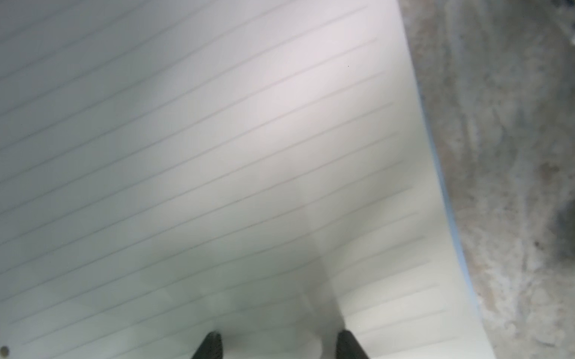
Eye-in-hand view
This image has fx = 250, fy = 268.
distance camera to the point at <164, 211>	84 mm
the point at <264, 295> depth estimate	88 mm
the point at <57, 130> depth value	79 mm
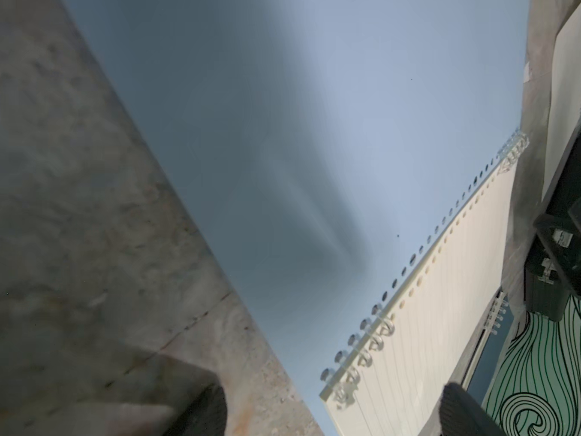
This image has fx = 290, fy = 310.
distance camera to the point at <16, 85>	58 mm
the point at <450, 368> depth estimate	265 mm
the point at <252, 388> depth value	109 mm
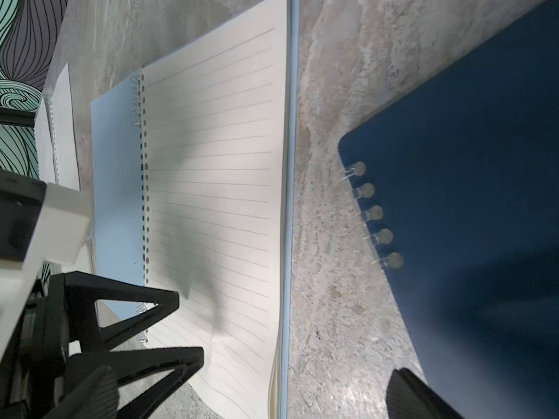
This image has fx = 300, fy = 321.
distance camera to the point at <487, 74>	112 mm
the point at <341, 345> depth estimate	154 mm
the point at <122, 257> depth value	324 mm
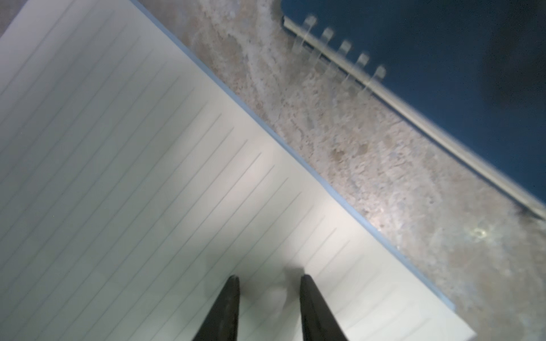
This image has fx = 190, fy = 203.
distance camera to the point at <321, 278>	91 mm
the point at <450, 218> depth estimate	91 mm
the point at <216, 151> depth value	92 mm
